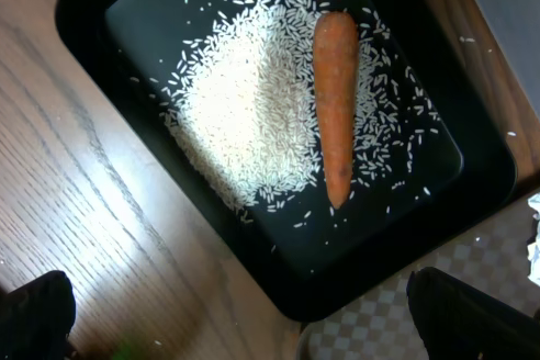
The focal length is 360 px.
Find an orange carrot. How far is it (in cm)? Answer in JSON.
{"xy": [335, 31], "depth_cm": 21.6}
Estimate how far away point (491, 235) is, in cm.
27.8
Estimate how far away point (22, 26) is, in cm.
24.0
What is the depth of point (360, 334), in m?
0.30
